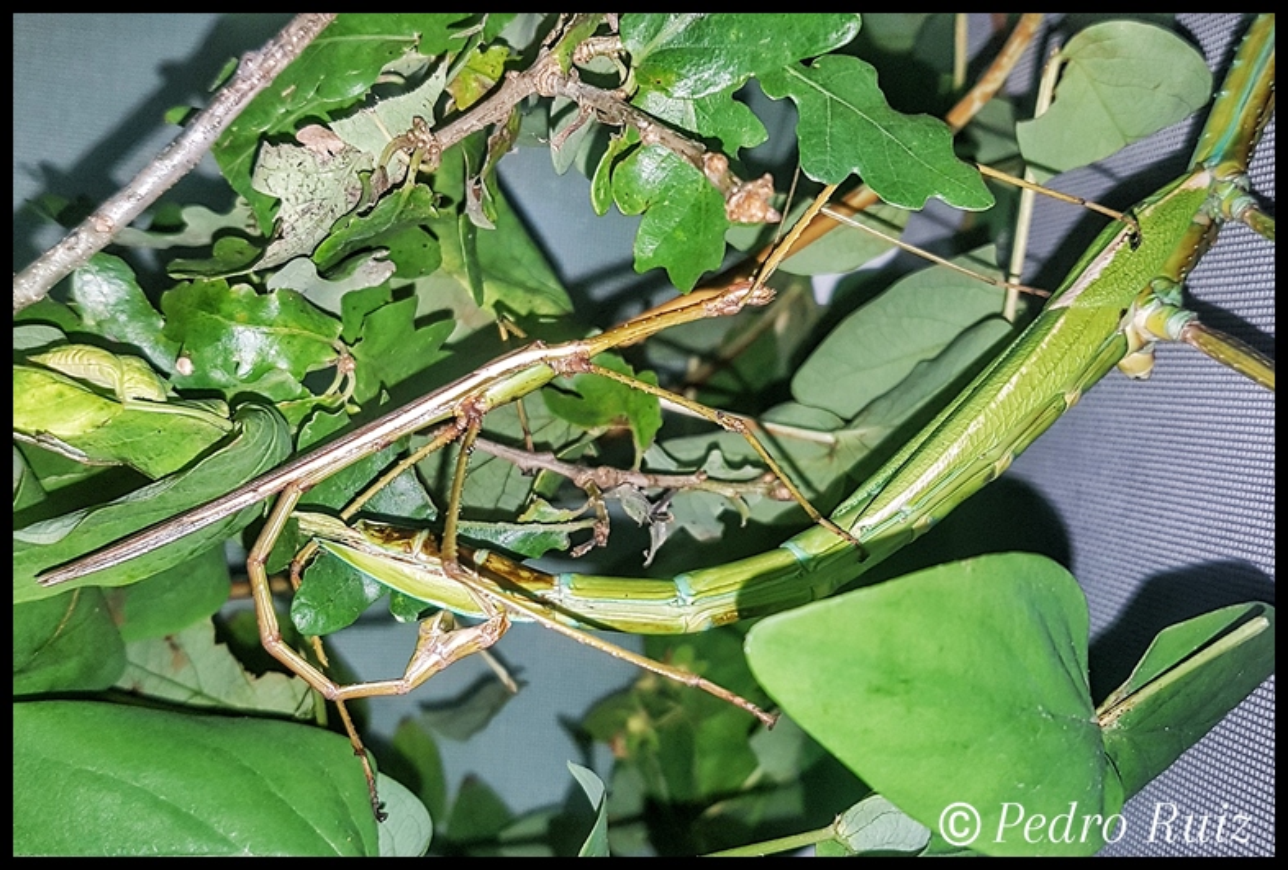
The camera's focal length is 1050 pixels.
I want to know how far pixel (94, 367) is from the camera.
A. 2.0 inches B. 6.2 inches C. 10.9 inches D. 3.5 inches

B. 6.2 inches

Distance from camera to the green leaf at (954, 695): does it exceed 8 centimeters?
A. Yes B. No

A. Yes

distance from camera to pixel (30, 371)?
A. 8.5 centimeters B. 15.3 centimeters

B. 15.3 centimeters

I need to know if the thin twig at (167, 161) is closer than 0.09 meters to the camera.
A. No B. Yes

A. No

